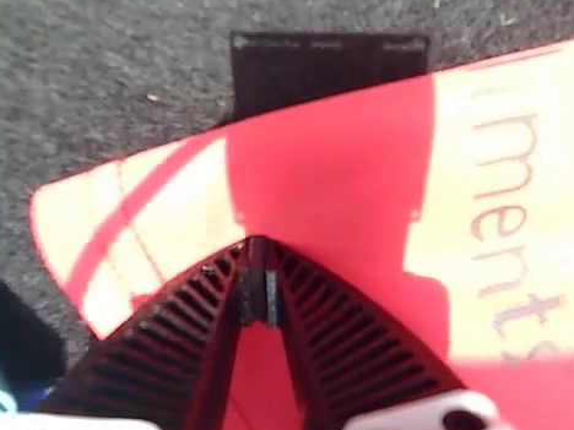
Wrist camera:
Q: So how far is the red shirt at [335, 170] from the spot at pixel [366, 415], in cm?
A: I'd say 6.3cm.
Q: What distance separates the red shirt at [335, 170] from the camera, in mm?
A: Depth: 130mm.
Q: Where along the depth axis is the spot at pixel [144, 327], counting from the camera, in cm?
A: It's about 10.3cm away.
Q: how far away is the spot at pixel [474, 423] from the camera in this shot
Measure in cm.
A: Around 8.0cm.
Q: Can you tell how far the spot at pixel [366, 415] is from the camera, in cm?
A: 8.2cm from the camera.
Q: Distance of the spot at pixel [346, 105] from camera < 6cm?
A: no
